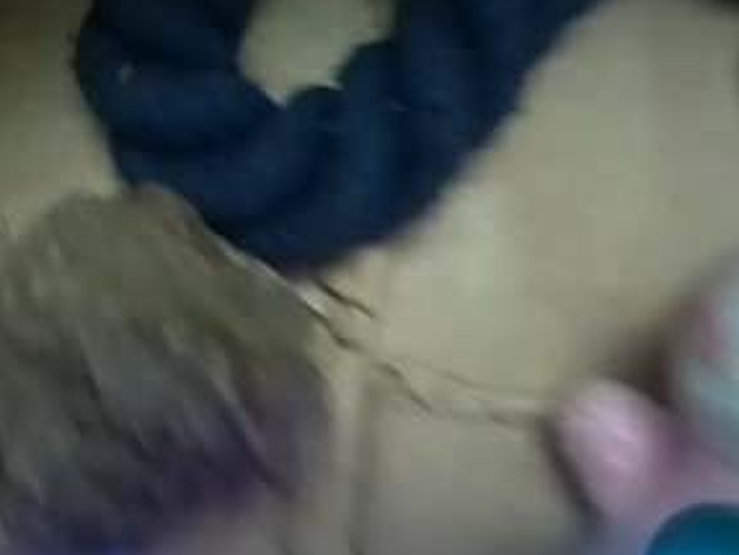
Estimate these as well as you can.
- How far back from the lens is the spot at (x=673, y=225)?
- 11.0 centimetres
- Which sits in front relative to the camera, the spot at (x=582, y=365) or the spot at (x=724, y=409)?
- The spot at (x=724, y=409)
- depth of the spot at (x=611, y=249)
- 10.9 centimetres
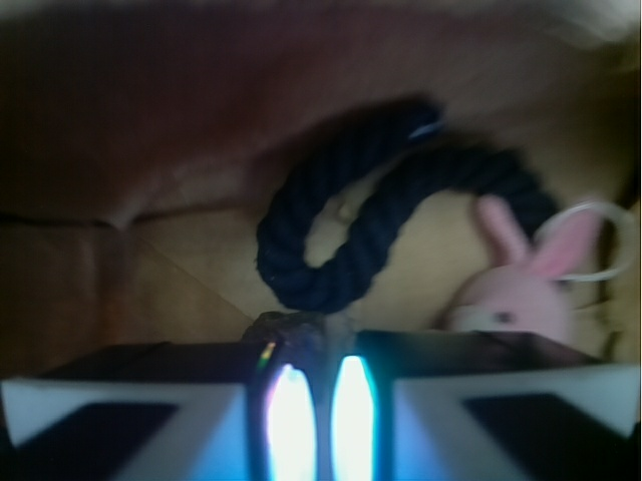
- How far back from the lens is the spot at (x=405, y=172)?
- 11.4 centimetres
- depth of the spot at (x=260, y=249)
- 11.9 centimetres
